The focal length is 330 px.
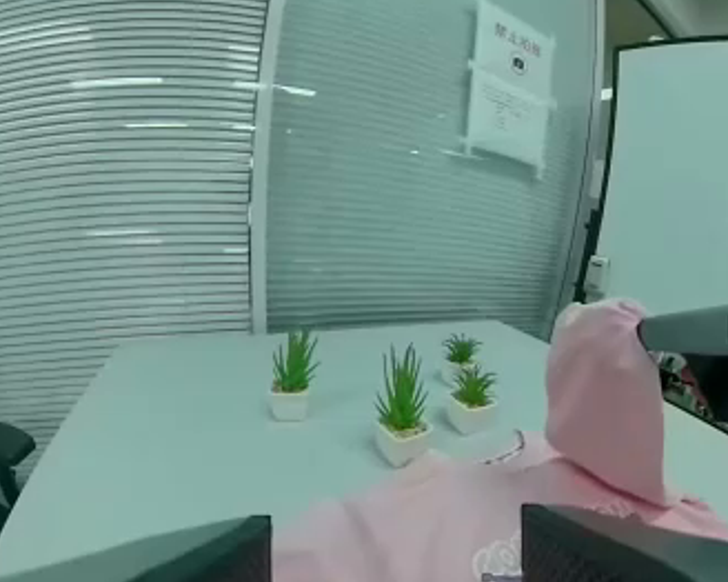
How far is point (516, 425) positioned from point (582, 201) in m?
1.042

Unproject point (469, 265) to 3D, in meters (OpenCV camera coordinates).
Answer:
(0.323, -0.085, 1.012)

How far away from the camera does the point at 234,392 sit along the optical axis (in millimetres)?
484

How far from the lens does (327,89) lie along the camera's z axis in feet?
2.498

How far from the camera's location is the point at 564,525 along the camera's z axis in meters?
0.059

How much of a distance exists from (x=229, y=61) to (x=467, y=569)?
0.939 metres

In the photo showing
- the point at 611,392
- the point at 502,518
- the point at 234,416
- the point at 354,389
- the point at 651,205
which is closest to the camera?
the point at 611,392

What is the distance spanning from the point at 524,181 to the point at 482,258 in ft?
0.977

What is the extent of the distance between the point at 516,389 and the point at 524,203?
2.416 feet

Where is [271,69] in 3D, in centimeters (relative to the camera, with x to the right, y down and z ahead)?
(-20.4, -49.0, 69.0)

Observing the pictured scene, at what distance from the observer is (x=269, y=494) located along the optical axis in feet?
0.942

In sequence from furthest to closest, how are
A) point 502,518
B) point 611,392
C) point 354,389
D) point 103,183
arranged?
1. point 103,183
2. point 354,389
3. point 502,518
4. point 611,392

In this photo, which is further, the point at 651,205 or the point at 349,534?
the point at 651,205

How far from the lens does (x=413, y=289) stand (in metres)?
0.956

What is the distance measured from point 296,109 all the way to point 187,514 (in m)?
0.793

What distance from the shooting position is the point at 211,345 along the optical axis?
0.666 meters

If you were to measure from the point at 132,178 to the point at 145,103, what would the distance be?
0.162m

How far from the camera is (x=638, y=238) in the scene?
2.763 feet

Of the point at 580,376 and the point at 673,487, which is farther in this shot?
the point at 673,487

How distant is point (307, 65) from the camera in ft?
2.401

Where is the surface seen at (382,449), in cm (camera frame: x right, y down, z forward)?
(2.0, 17.8, 34.8)

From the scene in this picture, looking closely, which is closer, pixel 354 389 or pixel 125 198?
pixel 354 389

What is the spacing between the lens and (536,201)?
3.461 ft
